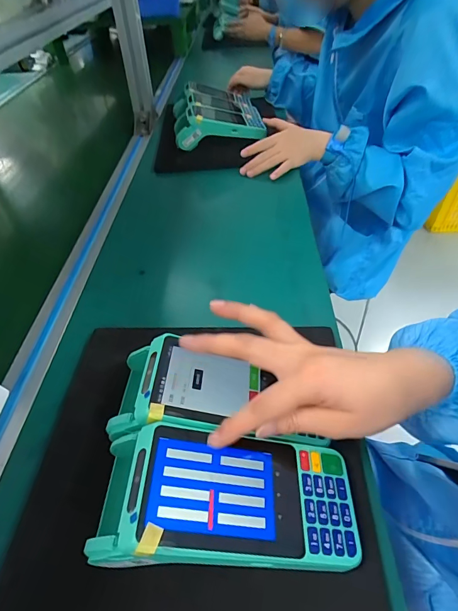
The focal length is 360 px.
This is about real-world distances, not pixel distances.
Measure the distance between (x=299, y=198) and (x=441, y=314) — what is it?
50.33 inches

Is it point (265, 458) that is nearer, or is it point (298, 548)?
point (298, 548)

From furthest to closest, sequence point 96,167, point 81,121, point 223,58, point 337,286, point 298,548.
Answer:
point 96,167
point 81,121
point 223,58
point 337,286
point 298,548

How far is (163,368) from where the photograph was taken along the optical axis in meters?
0.28

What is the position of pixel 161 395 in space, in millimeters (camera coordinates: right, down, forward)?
(-49, 65, 264)

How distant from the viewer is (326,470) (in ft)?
0.84

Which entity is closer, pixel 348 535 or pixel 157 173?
pixel 348 535

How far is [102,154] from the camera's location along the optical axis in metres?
1.44

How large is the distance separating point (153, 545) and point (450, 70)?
653mm

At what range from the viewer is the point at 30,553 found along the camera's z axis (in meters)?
0.25

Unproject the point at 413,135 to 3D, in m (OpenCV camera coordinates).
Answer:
(0.289, -0.266, 0.566)

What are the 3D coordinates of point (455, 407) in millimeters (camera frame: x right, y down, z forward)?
(172, 77, 275)

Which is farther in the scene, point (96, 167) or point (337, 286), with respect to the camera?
point (96, 167)

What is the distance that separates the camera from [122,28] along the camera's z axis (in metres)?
0.66

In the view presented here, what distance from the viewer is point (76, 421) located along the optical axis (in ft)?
1.04

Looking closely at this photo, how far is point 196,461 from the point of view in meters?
0.24

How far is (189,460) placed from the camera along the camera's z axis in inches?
9.28

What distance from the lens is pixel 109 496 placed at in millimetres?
247

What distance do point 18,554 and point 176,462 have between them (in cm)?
13.3

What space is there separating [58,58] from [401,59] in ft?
3.51

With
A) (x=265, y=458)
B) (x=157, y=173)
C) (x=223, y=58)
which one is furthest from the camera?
(x=223, y=58)

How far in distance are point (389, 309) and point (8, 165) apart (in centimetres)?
176.3

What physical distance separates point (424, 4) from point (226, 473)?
639 mm
